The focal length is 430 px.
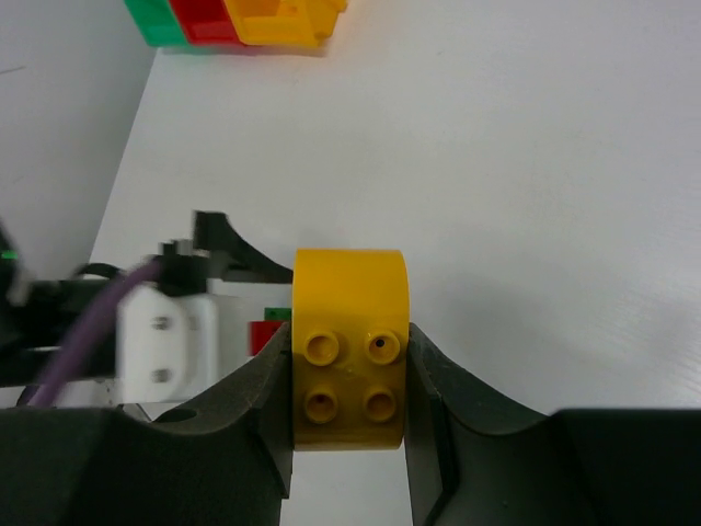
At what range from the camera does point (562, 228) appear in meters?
0.301

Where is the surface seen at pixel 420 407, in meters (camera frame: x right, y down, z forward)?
(0.014, 0.030, 0.092)

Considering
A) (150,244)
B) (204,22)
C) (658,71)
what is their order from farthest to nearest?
(150,244) → (204,22) → (658,71)

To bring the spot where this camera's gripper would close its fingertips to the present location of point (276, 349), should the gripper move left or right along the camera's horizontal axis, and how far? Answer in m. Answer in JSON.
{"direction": "left", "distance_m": 0.019}

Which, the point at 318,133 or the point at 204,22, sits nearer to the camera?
the point at 318,133

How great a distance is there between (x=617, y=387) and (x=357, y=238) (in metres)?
0.235

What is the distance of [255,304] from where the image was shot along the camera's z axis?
0.471 meters

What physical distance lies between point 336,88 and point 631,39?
0.261 m

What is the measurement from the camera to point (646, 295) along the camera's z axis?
0.267 m

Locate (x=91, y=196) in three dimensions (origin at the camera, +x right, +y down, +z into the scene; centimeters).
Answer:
(-47.5, -12.4, 76.7)

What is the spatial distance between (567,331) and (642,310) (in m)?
0.046

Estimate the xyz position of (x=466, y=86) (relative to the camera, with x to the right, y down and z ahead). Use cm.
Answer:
(9.2, -15.1, 35.9)

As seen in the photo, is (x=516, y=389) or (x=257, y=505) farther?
(x=516, y=389)

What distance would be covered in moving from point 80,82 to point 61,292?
0.629m

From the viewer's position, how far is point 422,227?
36.6cm

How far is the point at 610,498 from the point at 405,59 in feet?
1.390

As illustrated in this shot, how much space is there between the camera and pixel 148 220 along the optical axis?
63.2 centimetres

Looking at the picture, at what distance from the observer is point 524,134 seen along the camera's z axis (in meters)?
0.326

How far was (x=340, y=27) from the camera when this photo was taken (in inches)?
17.91

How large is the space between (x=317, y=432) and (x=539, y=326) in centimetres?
22.9

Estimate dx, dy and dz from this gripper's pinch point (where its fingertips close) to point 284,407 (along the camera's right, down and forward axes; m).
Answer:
(-0.015, 0.010, -0.047)

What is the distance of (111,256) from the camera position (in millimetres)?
688

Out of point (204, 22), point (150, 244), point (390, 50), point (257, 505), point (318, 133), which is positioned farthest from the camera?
point (150, 244)

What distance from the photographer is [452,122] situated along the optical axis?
362 mm

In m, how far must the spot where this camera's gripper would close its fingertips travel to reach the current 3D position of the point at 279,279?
0.174

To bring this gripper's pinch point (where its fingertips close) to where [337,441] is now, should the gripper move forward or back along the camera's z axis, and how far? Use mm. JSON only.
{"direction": "back", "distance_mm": 28}

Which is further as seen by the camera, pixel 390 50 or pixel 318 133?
pixel 318 133
